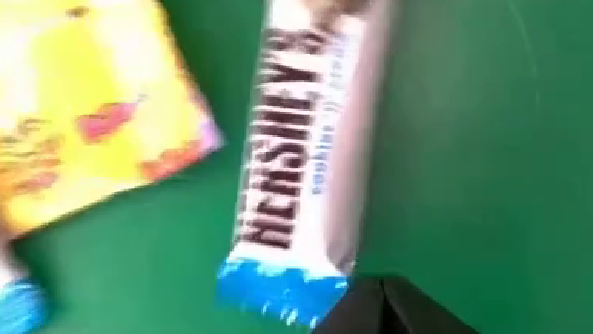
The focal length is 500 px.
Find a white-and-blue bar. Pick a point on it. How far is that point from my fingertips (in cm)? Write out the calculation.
Where the fingertips would meet: pixel (384, 300), depth ~ 11.0 cm
White-and-blue bar: pixel (301, 148), depth ~ 12.1 cm
Ahead = object depth - fingertip depth = 12.1 - 11.0 = 1.1 cm
Right of the fingertips ~ -1.9 cm
Down from the fingertips ~ -3.5 cm
Distance = sqrt(ahead**2 + right**2 + down**2) = sqrt(1.1**2 + (-1.9)**2 + (-3.5)**2) = 4.1 cm
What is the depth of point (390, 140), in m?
0.128
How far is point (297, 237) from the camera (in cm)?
12.1
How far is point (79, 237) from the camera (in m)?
0.143
